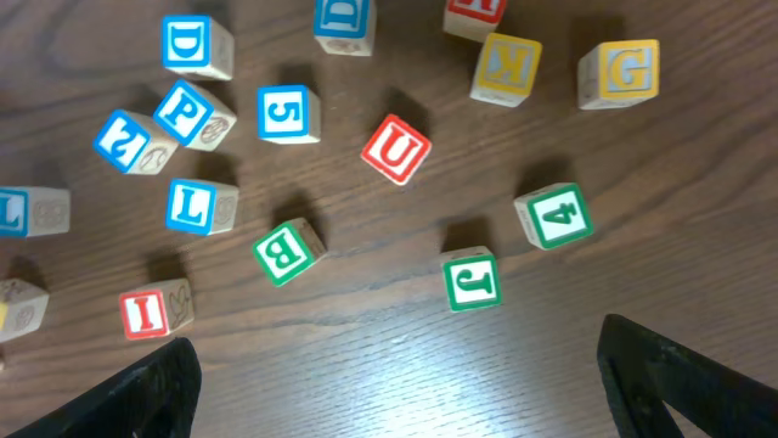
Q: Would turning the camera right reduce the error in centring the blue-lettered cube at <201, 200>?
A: No.
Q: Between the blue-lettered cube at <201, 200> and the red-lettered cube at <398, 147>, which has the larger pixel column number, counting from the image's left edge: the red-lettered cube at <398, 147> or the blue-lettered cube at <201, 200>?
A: The red-lettered cube.
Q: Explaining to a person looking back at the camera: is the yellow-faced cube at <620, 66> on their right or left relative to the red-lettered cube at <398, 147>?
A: Left.
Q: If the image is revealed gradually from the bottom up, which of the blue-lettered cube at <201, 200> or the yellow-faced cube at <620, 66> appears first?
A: The blue-lettered cube.
